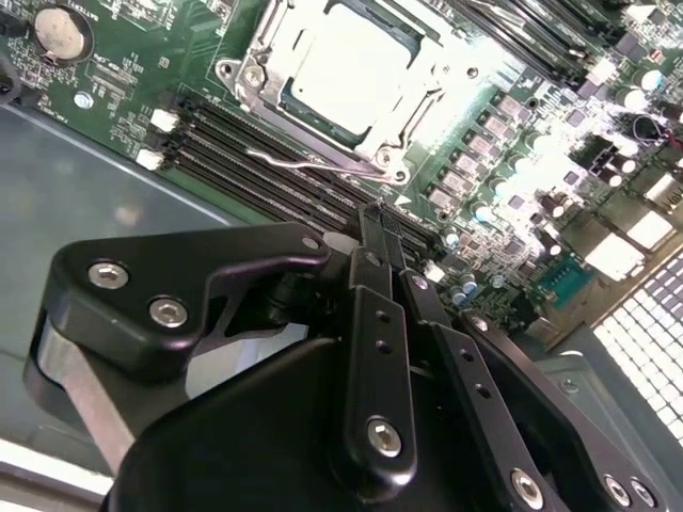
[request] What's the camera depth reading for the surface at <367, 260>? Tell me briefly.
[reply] Maybe 4.8 inches.
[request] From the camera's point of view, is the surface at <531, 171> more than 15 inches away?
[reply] nope
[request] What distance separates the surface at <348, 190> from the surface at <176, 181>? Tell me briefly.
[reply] About 3.4 inches apart.
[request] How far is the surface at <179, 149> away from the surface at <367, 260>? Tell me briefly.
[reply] It's about 4.9 inches.
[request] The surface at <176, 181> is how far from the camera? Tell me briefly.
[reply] The surface at <176, 181> sits about 8.3 inches away.
